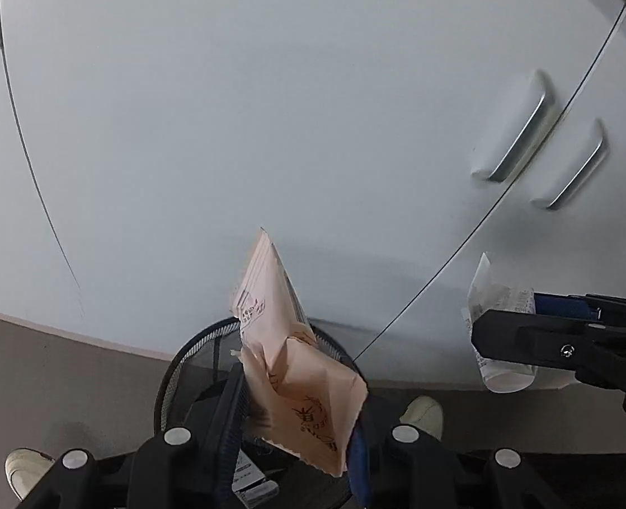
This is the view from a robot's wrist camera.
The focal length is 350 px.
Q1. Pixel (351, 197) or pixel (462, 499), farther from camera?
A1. pixel (351, 197)

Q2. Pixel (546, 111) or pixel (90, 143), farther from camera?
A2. pixel (90, 143)

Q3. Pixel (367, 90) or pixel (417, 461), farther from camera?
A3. pixel (367, 90)

